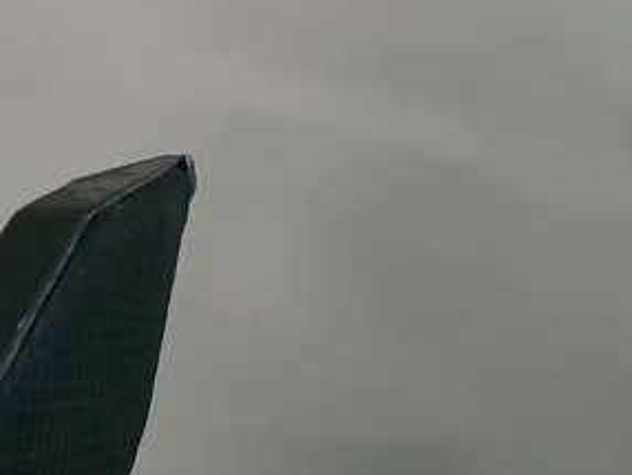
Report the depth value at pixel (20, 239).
0.075 meters
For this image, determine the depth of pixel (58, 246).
0.073 meters
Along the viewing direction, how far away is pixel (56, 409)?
0.071 meters
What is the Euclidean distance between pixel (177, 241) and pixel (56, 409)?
0.031 meters
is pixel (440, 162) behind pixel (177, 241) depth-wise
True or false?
true
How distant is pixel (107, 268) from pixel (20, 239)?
0.008 meters
